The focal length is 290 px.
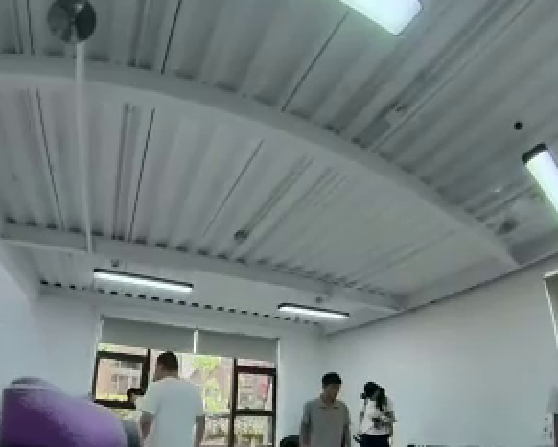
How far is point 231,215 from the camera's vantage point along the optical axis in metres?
2.748

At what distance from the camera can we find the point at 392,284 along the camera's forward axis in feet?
13.889

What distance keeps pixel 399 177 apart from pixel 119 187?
218.5 cm

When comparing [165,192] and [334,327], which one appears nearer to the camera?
[165,192]

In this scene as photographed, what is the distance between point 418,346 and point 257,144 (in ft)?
12.604

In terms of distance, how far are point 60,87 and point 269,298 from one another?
3.988 meters

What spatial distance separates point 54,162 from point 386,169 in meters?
2.462

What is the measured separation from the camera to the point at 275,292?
4388mm

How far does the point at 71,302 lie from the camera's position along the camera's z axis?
370.6 centimetres

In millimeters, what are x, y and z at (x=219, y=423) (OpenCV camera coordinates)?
(-853, 3411, 4136)

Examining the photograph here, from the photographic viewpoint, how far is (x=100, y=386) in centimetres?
343.6

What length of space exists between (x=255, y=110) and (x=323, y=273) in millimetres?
2563

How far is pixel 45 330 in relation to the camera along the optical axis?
10.660 feet

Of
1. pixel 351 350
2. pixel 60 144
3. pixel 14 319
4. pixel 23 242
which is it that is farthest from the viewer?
pixel 351 350

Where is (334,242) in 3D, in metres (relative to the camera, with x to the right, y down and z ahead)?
(0.596, 0.193, 3.252)

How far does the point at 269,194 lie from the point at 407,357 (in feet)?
11.492

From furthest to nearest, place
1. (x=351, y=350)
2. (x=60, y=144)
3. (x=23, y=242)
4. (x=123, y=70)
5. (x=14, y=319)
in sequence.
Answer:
(x=351, y=350) → (x=14, y=319) → (x=23, y=242) → (x=60, y=144) → (x=123, y=70)

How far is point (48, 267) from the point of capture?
316.4 centimetres

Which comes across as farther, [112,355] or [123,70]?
[112,355]

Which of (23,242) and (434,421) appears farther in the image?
(434,421)

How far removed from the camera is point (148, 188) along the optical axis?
230.8 cm

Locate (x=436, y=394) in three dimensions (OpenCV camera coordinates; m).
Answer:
(2.400, 2.185, 3.656)

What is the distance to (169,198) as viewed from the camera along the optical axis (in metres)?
2.453
